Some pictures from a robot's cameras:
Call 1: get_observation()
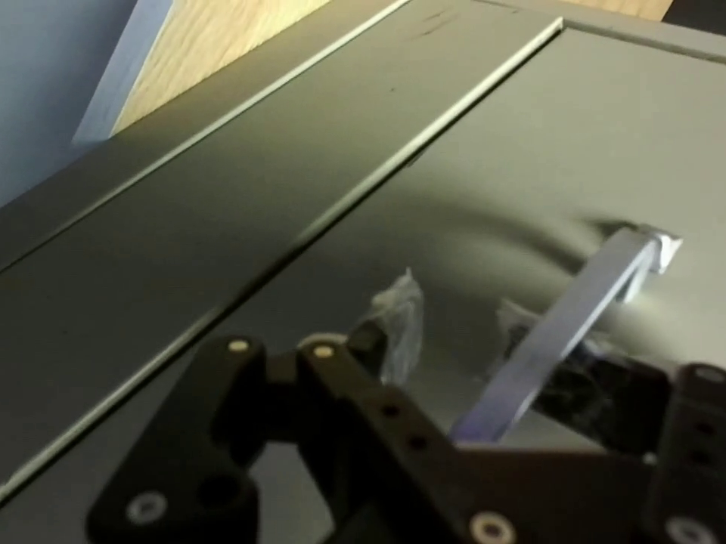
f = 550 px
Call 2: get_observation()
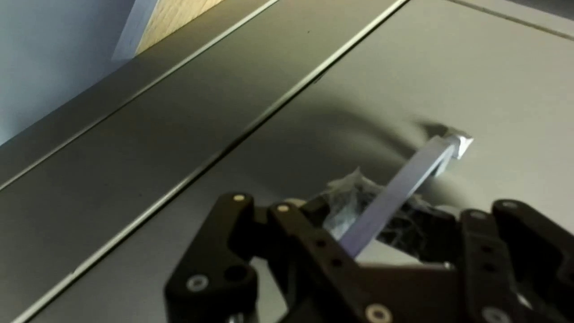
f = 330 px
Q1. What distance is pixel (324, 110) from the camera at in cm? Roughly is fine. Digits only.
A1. 22

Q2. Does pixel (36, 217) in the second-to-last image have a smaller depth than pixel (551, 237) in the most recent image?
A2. no

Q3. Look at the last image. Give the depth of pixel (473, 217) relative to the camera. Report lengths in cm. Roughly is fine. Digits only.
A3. 11

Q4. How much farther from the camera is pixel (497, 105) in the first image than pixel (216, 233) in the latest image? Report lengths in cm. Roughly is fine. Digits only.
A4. 14

